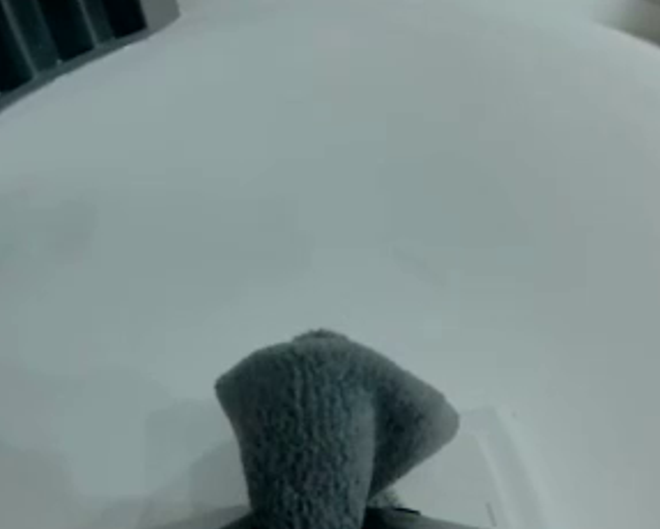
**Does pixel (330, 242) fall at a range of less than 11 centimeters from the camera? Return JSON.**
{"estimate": false}

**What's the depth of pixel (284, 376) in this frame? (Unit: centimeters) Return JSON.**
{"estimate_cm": 8.4}

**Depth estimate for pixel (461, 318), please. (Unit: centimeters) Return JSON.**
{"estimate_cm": 16.7}

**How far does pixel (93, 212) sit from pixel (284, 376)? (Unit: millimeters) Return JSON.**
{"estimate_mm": 270}

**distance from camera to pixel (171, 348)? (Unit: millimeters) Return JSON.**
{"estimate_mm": 161}

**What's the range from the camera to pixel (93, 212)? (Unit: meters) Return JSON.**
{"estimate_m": 0.262}

